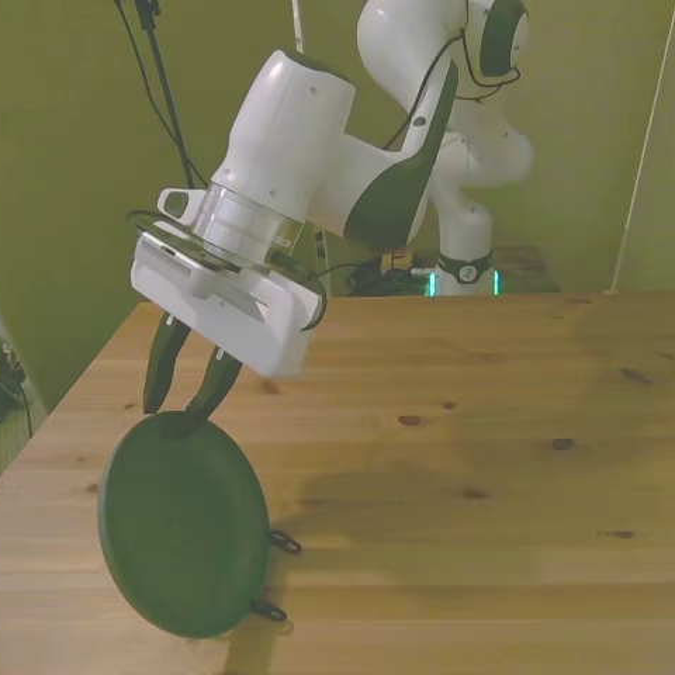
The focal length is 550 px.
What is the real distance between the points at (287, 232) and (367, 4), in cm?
31.9
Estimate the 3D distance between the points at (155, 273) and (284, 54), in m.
0.222
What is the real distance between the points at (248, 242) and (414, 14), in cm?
33.9
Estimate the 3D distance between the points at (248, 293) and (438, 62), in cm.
33.5
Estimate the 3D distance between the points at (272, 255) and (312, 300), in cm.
5.5
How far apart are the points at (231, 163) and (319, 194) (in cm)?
9.6
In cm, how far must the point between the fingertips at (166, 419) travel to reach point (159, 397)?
2.8
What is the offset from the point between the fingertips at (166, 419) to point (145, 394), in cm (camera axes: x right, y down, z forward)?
-1.9, -2.4, -0.1
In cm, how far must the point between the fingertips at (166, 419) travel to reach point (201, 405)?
5.6
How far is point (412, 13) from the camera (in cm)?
58.5
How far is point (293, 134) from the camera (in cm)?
42.4
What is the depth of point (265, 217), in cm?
43.6
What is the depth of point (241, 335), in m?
0.449
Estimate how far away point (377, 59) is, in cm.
61.4
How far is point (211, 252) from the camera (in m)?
0.455
